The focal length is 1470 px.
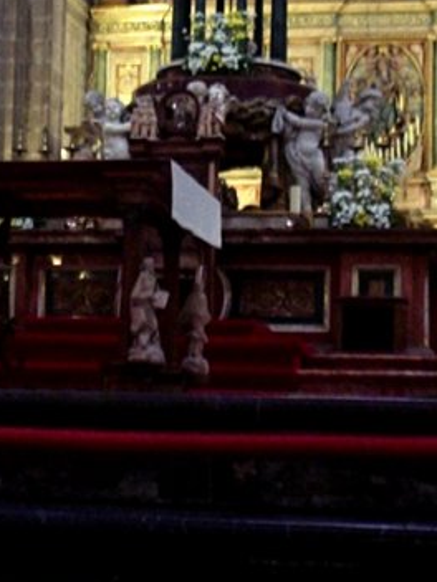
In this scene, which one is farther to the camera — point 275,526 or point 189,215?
point 189,215

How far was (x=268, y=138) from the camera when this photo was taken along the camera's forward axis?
36.3 ft

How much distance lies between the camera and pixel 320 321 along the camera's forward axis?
984 centimetres

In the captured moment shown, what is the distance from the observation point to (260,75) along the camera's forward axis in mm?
11663

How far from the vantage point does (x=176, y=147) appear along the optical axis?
9.44 m

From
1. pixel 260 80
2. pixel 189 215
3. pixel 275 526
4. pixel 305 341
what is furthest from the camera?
pixel 260 80

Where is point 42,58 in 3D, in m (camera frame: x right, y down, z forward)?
(-2.08, -2.75, 17.31)

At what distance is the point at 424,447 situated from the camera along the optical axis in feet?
8.98

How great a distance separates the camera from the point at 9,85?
56.0ft

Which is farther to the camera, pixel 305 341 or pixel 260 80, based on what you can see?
pixel 260 80

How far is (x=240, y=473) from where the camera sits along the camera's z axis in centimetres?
298

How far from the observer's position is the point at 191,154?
9.38 meters

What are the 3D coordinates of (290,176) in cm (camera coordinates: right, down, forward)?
(55, -87, 1112)

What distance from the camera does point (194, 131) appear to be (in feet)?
34.7

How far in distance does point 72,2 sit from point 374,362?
40.7 ft

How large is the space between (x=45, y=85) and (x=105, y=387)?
11412mm

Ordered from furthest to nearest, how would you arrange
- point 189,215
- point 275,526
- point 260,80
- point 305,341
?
point 260,80 → point 305,341 → point 189,215 → point 275,526

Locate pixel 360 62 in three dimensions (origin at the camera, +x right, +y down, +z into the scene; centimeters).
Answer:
(204, -331, 2113)

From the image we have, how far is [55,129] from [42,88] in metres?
0.65

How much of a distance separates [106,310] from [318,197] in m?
2.00

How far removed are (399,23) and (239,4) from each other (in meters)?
8.30

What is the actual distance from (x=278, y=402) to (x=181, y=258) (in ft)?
15.8
